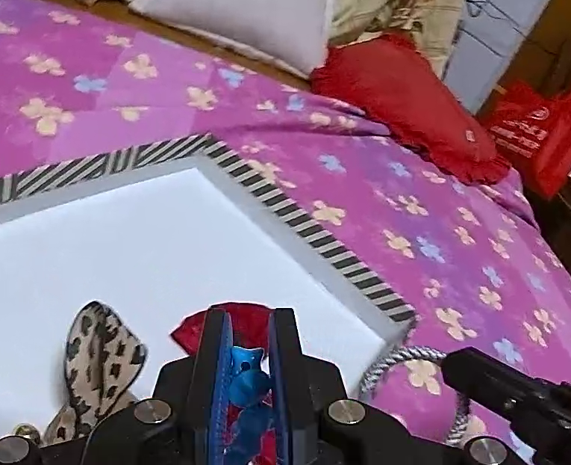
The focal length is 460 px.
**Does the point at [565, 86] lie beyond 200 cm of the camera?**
no

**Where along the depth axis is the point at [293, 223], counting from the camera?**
around 36.0 cm

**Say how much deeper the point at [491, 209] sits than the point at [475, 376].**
around 56.1 cm

